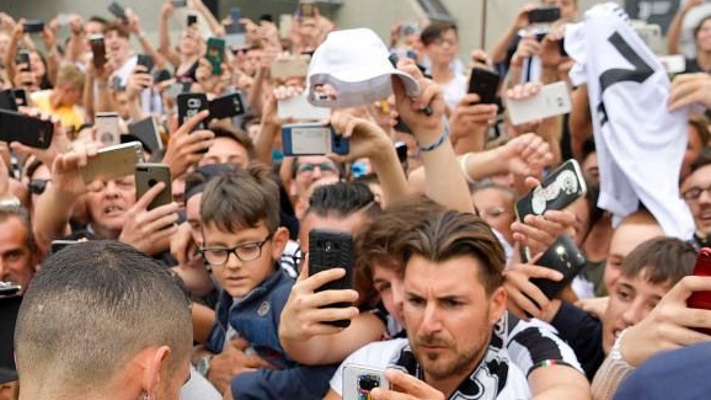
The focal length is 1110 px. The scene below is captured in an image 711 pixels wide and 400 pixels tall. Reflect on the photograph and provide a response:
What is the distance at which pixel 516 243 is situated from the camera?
409cm

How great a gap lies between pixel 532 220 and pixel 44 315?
2.14 meters

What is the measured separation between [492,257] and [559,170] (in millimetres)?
1080

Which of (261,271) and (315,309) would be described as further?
(261,271)

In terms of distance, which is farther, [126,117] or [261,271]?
[126,117]

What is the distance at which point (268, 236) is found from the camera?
3619 mm

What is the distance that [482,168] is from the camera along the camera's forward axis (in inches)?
208

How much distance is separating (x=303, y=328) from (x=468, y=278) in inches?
17.0

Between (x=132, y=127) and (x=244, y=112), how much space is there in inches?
37.9

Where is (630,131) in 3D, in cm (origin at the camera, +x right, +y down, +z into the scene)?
(124, -30, 533)

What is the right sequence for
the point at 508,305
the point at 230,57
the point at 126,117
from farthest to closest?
the point at 230,57 → the point at 126,117 → the point at 508,305

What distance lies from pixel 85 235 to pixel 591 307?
7.17 feet

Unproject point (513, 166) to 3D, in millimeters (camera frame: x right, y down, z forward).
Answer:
(681, -137, 5017)

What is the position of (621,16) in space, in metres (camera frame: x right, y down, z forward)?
(1.29, -0.89, 5.77)

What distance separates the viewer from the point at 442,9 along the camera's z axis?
33.1 meters

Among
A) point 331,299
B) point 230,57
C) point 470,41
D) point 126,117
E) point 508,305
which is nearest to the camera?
point 331,299

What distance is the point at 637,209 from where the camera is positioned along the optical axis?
515 cm

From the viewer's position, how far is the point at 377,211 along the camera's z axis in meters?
4.05

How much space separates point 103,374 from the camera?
73.0 inches

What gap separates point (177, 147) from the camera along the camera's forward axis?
522 centimetres

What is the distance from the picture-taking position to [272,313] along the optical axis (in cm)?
337

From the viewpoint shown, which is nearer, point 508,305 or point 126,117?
point 508,305

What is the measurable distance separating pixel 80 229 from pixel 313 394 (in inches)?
102
